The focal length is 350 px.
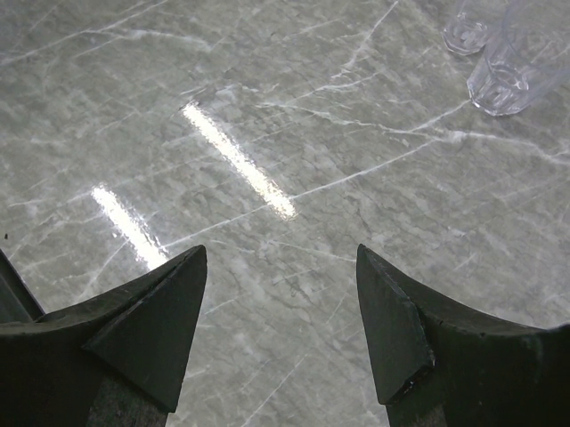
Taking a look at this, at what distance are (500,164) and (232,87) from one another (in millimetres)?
298

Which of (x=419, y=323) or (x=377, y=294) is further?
(x=377, y=294)

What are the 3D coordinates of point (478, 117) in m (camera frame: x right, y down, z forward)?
(0.200, -0.100, 0.371)

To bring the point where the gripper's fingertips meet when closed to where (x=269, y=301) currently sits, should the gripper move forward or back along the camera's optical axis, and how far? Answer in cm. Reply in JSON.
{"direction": "forward", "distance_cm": 18.8}

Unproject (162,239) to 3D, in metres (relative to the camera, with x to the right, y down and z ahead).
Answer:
(-0.131, 0.029, 0.355)

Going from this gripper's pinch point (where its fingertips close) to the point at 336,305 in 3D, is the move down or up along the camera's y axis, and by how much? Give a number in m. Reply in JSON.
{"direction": "down", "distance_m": 0.071}

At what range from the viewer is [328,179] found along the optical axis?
36.2 cm

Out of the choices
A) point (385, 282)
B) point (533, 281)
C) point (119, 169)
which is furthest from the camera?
point (119, 169)

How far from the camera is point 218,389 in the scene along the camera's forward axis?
0.32 metres

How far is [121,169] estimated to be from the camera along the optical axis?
1.229ft

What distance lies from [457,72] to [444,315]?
15.15 inches

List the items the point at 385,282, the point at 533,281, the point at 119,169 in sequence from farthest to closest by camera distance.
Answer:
the point at 119,169 > the point at 533,281 > the point at 385,282

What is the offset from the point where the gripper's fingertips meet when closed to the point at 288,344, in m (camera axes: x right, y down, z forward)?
(0.002, 0.106, 0.178)

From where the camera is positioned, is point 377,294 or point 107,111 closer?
point 377,294

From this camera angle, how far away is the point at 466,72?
0.38m

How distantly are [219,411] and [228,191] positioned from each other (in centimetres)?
20.8

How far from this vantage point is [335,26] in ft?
1.32

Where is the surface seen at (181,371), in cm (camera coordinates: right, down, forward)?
(-3.7, 5.4, 11.8)

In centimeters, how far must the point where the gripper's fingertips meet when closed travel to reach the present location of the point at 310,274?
19.8

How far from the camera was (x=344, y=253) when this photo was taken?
344 millimetres

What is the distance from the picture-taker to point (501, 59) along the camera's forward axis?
351 mm

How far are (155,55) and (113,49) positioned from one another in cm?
5.3

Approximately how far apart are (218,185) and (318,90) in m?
0.15

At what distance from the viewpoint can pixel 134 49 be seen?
1.340ft

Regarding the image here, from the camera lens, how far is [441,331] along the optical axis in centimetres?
6.7

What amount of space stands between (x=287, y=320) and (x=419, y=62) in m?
0.31

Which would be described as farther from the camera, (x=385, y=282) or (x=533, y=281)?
(x=533, y=281)
